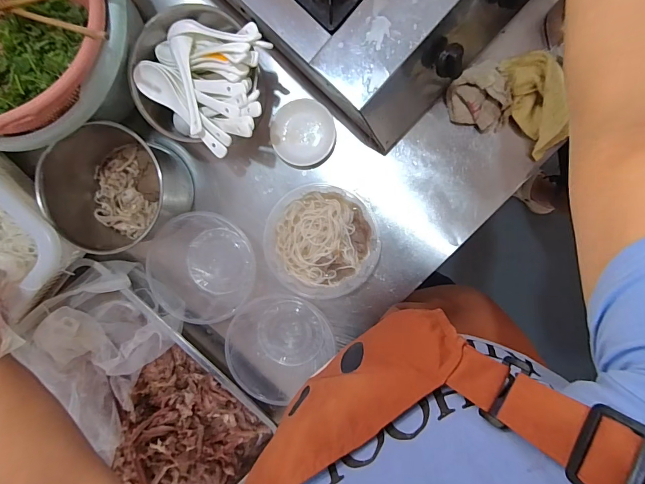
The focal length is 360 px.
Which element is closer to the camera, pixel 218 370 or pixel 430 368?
pixel 430 368

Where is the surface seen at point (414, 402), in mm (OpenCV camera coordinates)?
(64, 113, 256)

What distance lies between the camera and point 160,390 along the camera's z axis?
602mm

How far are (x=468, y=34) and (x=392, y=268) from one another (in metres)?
0.363

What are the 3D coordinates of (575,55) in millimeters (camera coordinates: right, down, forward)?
(197, -145, 283)

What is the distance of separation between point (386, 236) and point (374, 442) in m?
0.351

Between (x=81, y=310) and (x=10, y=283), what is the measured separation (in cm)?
12.3

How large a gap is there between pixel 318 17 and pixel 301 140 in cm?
16.9

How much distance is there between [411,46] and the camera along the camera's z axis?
425mm

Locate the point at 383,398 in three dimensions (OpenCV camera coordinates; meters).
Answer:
(0.046, 0.116, 0.270)

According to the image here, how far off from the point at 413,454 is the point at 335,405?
0.082 m

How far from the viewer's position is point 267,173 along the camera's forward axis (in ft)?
1.911

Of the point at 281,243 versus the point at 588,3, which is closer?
the point at 588,3

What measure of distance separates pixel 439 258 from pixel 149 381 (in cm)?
50.9

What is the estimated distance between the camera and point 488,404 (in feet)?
0.719

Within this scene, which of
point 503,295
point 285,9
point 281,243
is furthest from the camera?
point 503,295

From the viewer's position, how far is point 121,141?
583 millimetres

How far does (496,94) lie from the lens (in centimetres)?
50.0

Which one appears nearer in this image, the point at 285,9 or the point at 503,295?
the point at 285,9

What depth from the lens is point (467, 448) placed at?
0.213 meters

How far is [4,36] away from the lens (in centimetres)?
49.0

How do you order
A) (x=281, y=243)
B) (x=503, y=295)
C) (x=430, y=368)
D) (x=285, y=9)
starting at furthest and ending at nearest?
(x=503, y=295), (x=281, y=243), (x=285, y=9), (x=430, y=368)

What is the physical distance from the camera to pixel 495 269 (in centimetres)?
128.9
